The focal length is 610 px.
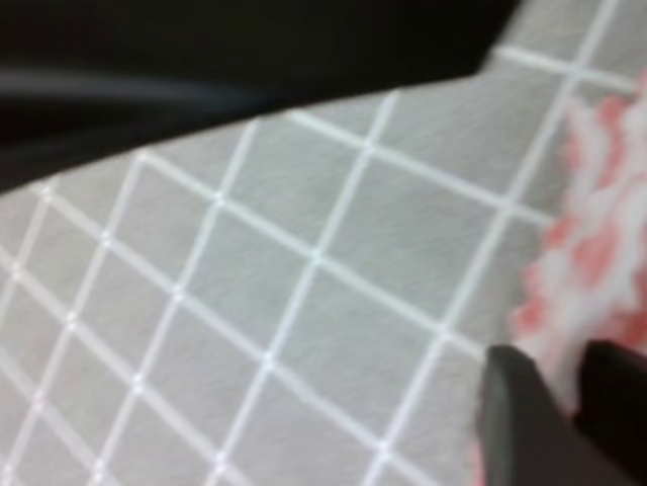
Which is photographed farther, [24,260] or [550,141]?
[24,260]

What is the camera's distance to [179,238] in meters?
0.236

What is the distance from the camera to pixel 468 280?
16.9 cm

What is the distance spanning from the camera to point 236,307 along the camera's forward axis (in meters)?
0.214

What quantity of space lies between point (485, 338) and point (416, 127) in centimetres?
6.7

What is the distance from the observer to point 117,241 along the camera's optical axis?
255mm

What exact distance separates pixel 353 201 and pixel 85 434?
0.487 feet

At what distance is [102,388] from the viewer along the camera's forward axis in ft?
0.817

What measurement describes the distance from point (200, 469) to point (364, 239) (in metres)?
0.099

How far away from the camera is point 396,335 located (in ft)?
0.588

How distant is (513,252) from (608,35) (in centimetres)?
6.1

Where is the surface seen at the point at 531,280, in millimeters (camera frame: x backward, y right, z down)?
(-160, 56, 5)

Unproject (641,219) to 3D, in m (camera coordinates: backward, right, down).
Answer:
(-0.146, 0.077, -0.010)

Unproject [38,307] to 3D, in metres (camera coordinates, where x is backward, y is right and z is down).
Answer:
(-0.279, -0.123, 0.021)

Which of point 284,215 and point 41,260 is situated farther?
point 41,260

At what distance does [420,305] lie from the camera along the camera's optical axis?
0.578 feet

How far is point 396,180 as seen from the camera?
0.187 m

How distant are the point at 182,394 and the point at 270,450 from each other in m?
0.043

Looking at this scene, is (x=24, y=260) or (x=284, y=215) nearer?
(x=284, y=215)

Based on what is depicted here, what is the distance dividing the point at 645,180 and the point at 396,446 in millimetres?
94

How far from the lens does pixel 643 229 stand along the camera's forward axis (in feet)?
0.476
